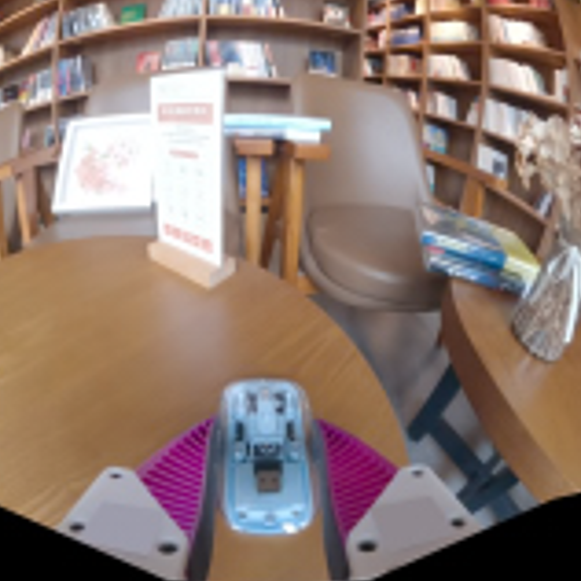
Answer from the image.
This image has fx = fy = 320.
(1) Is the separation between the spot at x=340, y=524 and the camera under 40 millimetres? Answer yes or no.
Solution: no
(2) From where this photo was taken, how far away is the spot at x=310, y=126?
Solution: 589 millimetres
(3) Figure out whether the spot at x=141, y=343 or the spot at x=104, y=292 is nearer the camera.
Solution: the spot at x=141, y=343
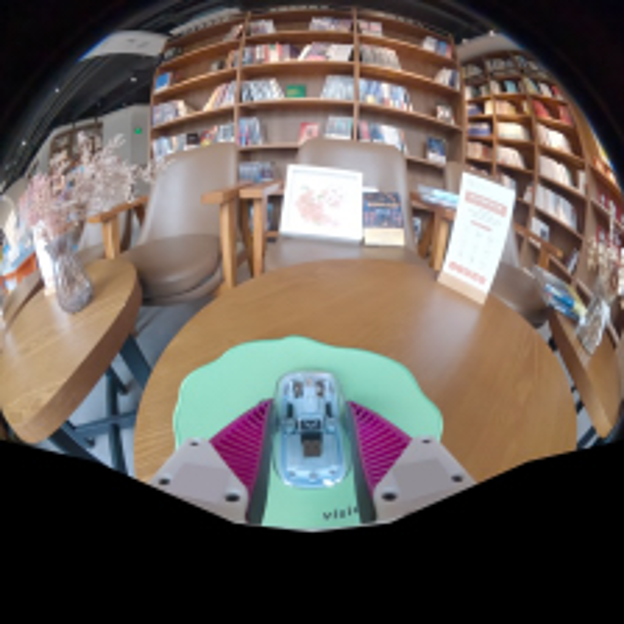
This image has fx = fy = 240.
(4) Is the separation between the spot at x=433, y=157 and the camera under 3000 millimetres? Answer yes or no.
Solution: yes
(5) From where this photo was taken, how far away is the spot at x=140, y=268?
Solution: 641 millimetres
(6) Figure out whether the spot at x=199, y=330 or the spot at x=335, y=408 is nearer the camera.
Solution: the spot at x=335, y=408
